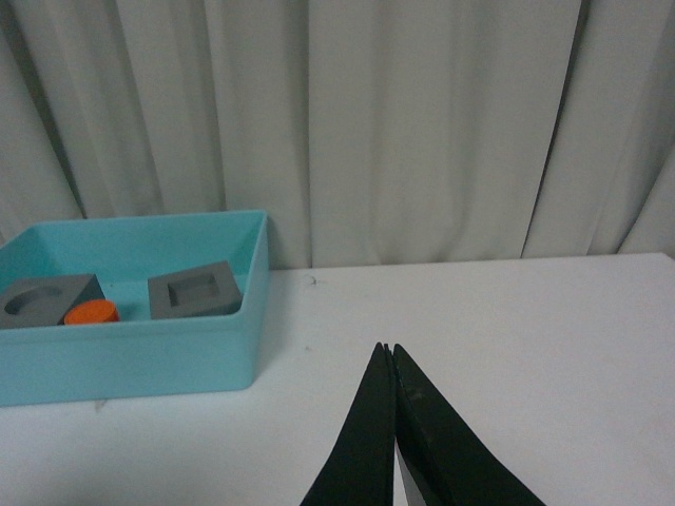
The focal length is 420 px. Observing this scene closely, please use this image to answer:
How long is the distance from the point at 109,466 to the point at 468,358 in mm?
368

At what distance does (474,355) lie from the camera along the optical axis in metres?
0.473

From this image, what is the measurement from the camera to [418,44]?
1.568ft

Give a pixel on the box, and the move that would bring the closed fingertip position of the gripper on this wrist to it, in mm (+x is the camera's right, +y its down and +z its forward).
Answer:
(138, 359), offset (-196, 74, 294)

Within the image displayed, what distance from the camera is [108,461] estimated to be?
366mm

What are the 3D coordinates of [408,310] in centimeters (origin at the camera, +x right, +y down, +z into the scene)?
(9.1, 6.7, 54.1)

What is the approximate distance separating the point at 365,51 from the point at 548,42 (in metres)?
0.203

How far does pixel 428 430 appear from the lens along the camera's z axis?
70 mm

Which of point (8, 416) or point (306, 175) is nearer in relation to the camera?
point (8, 416)

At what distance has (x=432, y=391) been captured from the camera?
0.080 m

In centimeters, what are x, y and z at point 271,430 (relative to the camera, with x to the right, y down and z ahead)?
(-6.2, 16.2, 39.1)

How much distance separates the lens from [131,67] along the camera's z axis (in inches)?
19.03

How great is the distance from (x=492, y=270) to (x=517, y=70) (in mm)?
274

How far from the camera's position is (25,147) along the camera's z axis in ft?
1.678

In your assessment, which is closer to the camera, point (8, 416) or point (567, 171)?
point (8, 416)

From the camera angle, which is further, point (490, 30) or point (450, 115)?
point (450, 115)

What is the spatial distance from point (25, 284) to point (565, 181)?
673mm

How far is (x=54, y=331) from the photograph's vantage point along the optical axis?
1.206 ft
